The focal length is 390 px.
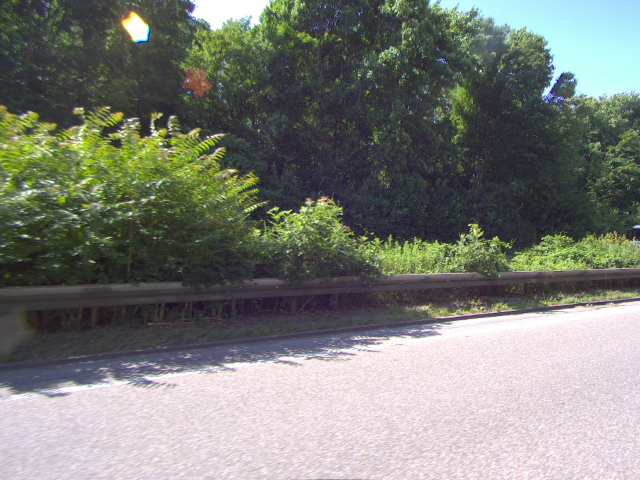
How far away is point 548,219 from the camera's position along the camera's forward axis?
38159 millimetres

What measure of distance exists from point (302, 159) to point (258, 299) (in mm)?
21747

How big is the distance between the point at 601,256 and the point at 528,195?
29.5m

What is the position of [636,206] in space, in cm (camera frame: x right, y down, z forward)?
(3913, -403, 4699)

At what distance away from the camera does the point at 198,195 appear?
6555mm

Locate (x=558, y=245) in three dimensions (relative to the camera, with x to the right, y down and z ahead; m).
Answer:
(8.20, 0.19, 13.16)

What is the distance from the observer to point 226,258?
21.0 feet

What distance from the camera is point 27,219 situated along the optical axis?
15.8 ft

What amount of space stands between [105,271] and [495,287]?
8.94 m

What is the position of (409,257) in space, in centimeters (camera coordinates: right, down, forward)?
(207, 39, 905)

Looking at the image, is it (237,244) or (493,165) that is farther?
(493,165)

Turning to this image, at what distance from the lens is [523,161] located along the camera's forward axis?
35735 millimetres

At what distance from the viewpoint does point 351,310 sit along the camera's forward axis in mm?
7406

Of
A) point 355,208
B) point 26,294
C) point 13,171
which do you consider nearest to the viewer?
point 26,294

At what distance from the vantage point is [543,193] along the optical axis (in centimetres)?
3980

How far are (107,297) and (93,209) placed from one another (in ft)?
4.15

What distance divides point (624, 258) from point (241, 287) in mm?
13352

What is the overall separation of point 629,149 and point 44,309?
214 ft

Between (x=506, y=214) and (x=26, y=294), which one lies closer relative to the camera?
(x=26, y=294)

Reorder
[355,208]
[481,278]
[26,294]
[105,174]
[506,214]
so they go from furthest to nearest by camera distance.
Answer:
[506,214], [355,208], [481,278], [105,174], [26,294]

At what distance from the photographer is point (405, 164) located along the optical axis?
1163 inches

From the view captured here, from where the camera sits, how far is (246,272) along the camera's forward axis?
6.38 metres

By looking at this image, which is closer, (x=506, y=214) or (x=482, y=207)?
(x=482, y=207)
